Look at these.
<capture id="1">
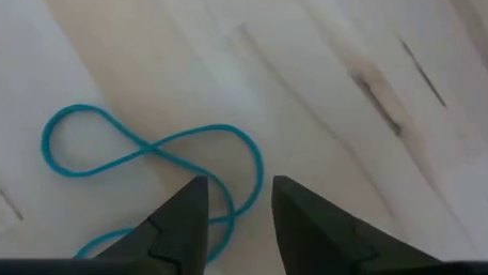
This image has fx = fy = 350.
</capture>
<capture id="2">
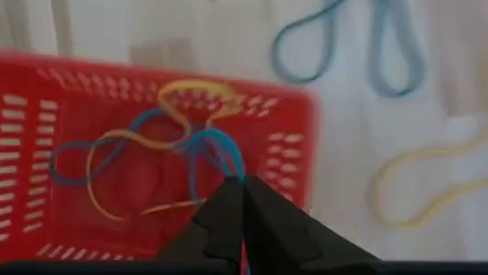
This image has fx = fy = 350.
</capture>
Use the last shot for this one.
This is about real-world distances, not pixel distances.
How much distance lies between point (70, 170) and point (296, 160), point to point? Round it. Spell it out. Five inches.
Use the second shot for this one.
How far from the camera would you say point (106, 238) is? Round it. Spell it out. Eight inches.
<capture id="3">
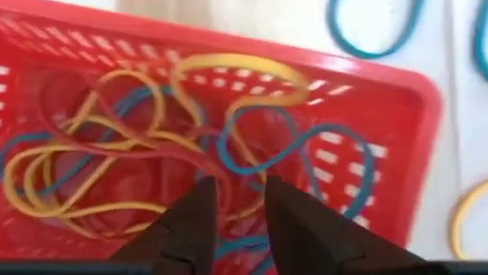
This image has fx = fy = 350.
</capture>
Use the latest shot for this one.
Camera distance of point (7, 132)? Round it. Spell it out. Five inches.
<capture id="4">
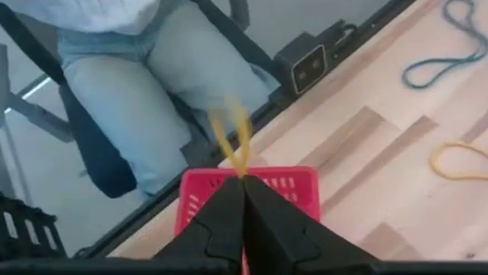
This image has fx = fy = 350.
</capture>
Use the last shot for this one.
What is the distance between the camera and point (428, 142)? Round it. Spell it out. Thirteen inches.
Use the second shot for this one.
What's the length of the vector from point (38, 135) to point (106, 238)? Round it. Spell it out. Three inches.
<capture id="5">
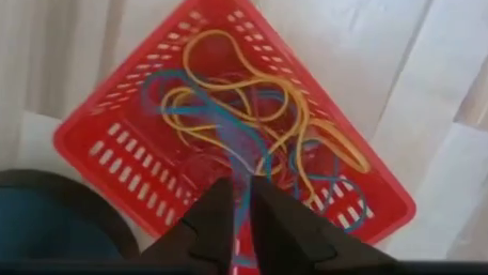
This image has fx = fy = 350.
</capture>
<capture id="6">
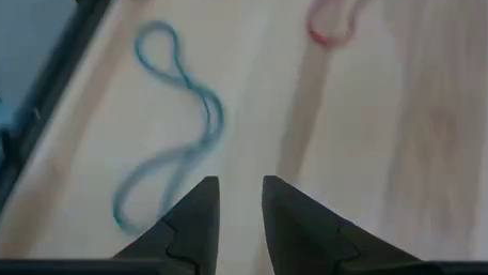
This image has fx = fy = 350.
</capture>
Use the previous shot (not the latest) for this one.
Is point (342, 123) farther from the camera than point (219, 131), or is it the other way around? Point (219, 131).
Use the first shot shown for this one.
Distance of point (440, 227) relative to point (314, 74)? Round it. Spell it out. Three inches.
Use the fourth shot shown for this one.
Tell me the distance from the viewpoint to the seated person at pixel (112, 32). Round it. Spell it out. Twenty-nine inches.
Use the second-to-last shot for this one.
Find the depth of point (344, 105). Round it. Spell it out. Nine inches.
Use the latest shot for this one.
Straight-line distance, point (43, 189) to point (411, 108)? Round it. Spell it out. Eight inches.
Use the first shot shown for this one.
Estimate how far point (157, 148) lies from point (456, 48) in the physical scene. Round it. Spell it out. Five inches.
